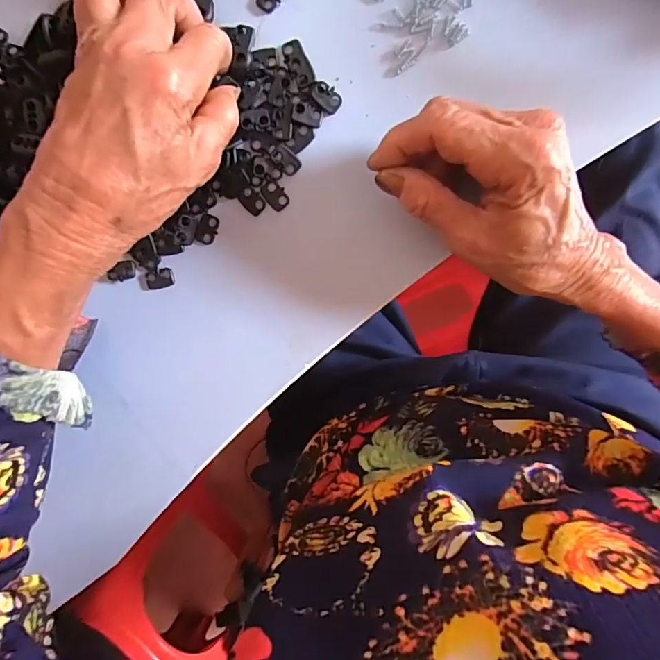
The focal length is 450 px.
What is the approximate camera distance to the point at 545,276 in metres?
0.218

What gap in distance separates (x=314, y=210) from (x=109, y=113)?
0.124m

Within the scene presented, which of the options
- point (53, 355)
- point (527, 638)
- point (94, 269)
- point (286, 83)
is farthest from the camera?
point (286, 83)

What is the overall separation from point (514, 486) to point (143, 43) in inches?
12.13

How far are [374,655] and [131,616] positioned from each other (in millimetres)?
707

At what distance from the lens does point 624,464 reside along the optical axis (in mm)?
328

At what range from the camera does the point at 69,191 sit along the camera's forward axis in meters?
0.188

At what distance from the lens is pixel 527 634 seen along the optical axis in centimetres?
18.3

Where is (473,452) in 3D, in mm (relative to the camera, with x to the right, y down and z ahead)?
(102, 85, 328)

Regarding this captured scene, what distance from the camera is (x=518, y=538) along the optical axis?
0.235 metres

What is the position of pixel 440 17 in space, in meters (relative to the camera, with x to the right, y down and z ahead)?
(0.061, -0.175, 0.240)

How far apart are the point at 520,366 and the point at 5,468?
0.366m

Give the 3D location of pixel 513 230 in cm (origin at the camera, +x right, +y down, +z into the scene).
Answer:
(8.4, -4.7, 20.6)

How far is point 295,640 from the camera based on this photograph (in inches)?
8.76

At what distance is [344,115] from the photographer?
25.8 centimetres

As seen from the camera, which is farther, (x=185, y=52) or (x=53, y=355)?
(x=53, y=355)

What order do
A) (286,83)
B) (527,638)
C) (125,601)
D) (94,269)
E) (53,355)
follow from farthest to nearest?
(125,601) → (286,83) → (53,355) → (94,269) → (527,638)

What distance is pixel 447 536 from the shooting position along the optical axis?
0.233 meters

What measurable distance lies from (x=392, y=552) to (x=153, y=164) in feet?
0.749

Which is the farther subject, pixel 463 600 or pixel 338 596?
pixel 338 596

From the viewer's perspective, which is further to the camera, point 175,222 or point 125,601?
point 125,601

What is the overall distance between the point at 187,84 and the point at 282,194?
0.091 meters

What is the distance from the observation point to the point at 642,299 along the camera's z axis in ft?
0.738
